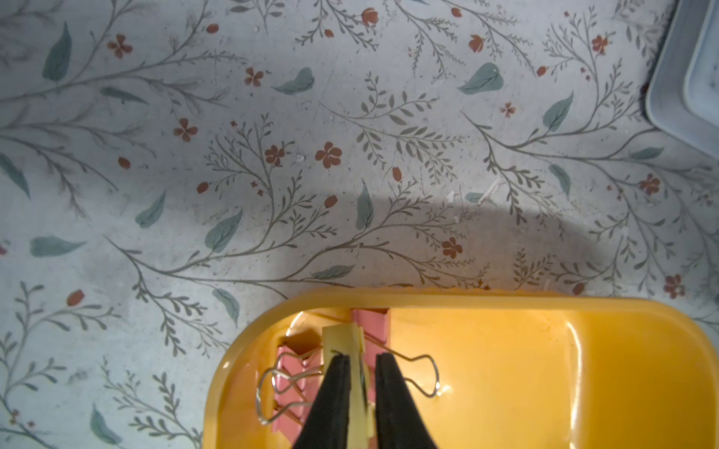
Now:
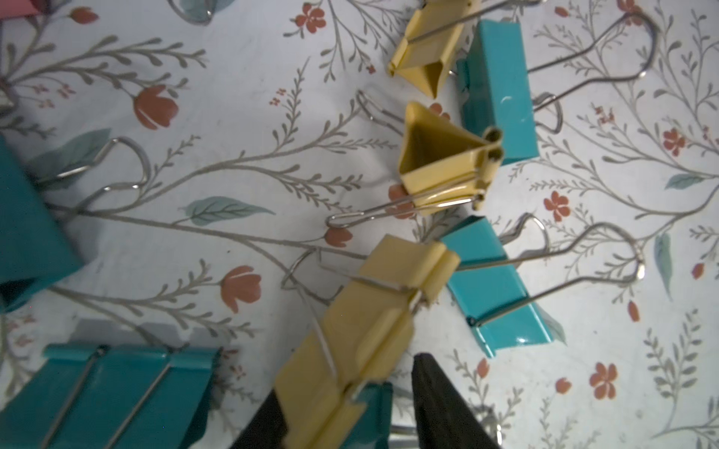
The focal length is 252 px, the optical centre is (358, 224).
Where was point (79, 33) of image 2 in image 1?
out of view
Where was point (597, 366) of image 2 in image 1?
out of view
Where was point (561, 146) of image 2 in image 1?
out of view
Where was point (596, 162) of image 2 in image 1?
out of view
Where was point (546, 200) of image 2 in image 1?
out of view
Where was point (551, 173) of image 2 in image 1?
out of view
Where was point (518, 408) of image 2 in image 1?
out of view
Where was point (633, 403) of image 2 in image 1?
out of view
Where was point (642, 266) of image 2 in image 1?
out of view
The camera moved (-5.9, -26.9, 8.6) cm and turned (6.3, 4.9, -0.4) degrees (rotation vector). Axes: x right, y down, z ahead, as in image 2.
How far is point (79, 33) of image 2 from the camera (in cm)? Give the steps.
In image 1: out of view, so can't triangulate
Estimated depth ≈ 9.5 cm
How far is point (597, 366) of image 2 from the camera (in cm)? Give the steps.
In image 1: out of view, so can't triangulate
Estimated depth ≈ 12.0 cm
